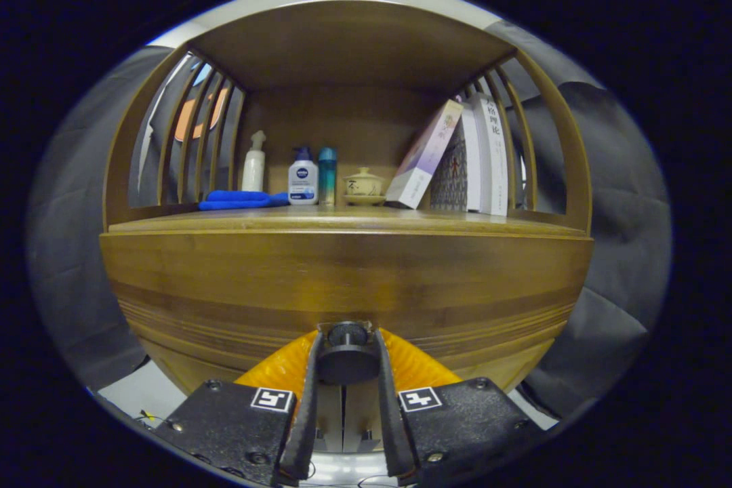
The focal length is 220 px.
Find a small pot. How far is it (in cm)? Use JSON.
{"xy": [362, 184], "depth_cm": 38.3}
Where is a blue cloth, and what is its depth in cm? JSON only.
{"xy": [224, 200], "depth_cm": 31.3}
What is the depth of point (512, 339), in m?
0.158
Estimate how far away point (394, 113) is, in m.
0.422
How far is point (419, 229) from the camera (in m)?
0.132
